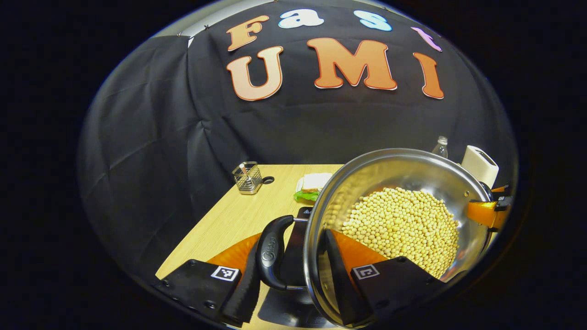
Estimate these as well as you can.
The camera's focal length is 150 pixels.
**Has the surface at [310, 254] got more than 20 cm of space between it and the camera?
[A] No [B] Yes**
[A]

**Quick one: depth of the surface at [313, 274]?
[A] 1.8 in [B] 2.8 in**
[B]

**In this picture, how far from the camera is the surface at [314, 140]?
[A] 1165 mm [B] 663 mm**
[B]

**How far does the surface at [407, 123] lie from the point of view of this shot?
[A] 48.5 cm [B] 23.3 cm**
[A]

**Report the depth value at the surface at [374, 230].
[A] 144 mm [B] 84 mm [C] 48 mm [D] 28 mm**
[A]

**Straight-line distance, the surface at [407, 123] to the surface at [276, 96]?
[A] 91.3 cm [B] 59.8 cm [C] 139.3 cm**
[B]

